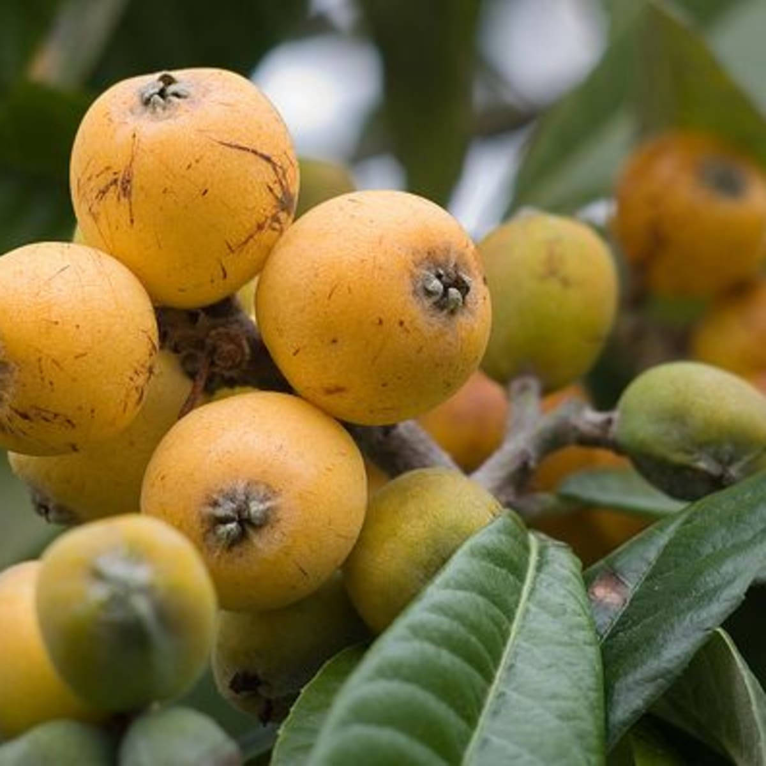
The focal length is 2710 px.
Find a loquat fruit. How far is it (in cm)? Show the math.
Pixel: (184, 180)
Edges: (145, 75), (223, 295)
Size in pixels = √((223 − 145)² + (295 − 75)²) = 233 px
True size ≈ 4.1 cm
Depth = focal length × true size / size in pixels = 2710 × 4.1 / 233 = 47.7 cm
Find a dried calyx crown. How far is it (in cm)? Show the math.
Pixel: (238, 512)
Edges: (207, 535), (271, 489)
Size in pixels = √((271 − 207)² + (535 − 489)²) = 79 px
True size ≈ 1.3 cm
Depth = focal length × true size / size in pixels = 2710 × 1.3 / 79 = 44.6 cm
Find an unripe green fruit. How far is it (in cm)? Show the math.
Pixel: (126, 610)
Edges: (103, 520), (150, 702)
Size in pixels = √((150 − 103)² + (702 − 520)²) = 188 px
True size ≈ 2.8 cm
Depth = focal length × true size / size in pixels = 2710 × 2.8 / 188 = 40.4 cm
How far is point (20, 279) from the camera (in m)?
0.46
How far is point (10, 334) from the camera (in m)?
0.46
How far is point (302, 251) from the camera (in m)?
0.47
